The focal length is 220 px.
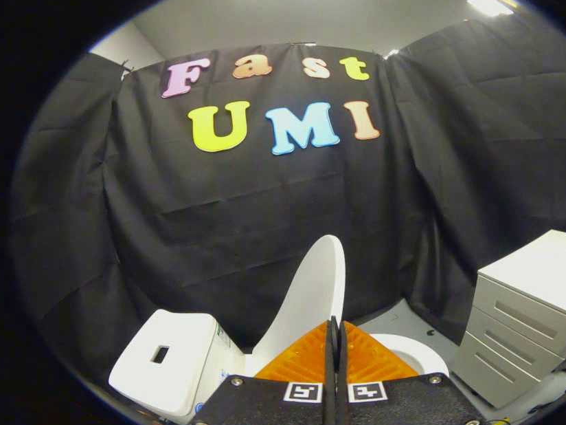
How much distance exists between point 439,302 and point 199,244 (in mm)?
1259

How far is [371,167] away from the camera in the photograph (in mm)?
1158

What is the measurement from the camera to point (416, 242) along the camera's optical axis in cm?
111.3

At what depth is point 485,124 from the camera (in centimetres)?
65.3

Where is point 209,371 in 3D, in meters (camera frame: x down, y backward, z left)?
(0.315, -0.296, 0.163)

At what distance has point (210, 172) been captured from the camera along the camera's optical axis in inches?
40.97

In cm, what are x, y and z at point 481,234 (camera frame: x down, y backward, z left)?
(10.6, -75.6, -92.2)

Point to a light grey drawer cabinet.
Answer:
[526, 316]

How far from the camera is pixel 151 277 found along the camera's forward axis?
926 mm

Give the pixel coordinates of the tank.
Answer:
(169, 368)

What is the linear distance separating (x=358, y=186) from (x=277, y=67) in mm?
1007

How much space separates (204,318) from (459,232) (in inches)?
44.13

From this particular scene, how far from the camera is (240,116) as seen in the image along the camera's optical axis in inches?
42.90

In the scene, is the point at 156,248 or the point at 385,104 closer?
the point at 156,248

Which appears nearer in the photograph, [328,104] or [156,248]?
[156,248]

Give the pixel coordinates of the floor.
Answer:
(402, 316)

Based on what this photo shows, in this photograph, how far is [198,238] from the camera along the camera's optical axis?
100.3 centimetres

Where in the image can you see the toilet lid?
[313,296]

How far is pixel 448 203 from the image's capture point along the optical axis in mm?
897

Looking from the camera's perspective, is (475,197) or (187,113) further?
(187,113)

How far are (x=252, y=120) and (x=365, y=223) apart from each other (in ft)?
2.883
